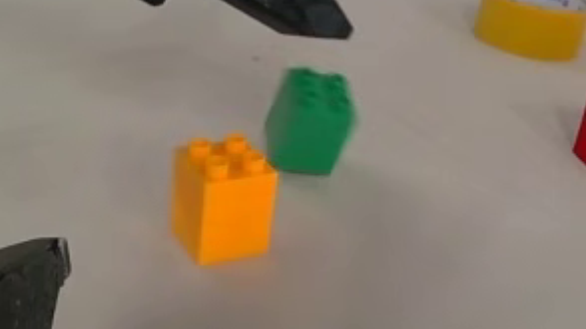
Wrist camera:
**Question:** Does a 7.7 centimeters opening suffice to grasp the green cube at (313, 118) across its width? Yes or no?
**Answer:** Yes.

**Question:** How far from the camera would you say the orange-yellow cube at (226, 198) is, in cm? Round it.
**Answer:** Seen from the camera, the orange-yellow cube at (226, 198) lies at a depth of 30 centimeters.

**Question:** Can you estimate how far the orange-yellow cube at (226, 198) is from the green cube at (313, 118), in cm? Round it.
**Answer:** Measured in 3D, the distance from the green cube at (313, 118) to the orange-yellow cube at (226, 198) is 6 centimeters.

